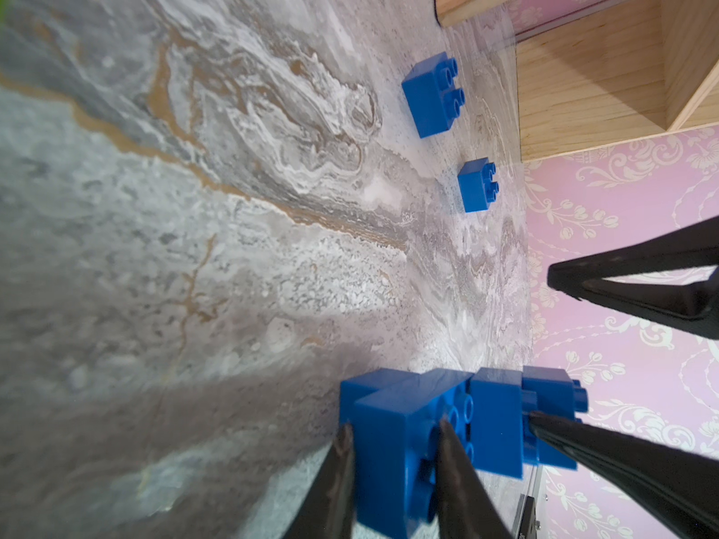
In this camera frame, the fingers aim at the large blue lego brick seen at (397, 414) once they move up.
